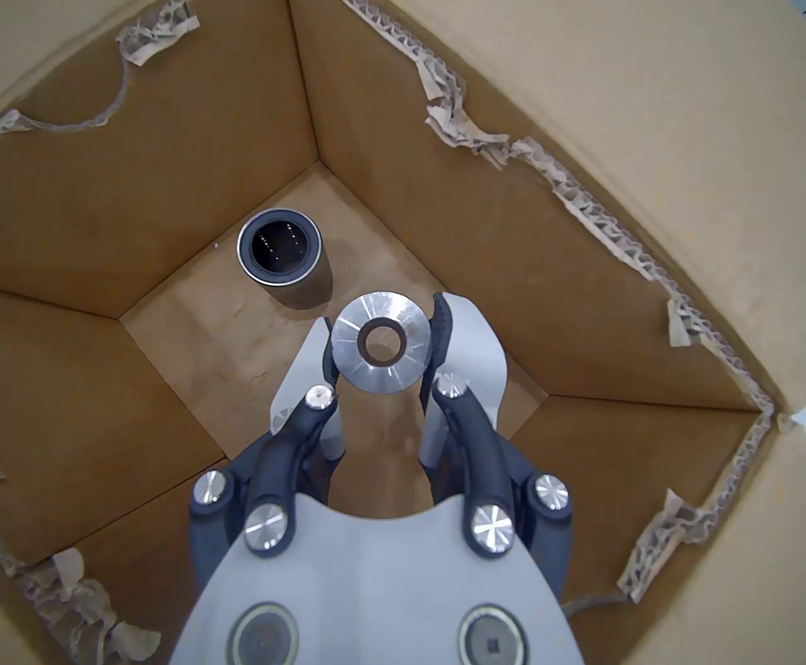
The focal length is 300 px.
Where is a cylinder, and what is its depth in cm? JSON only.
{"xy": [281, 248], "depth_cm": 20.1}
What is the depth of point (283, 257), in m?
0.207
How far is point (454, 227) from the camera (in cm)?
18.2
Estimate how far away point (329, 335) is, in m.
0.106
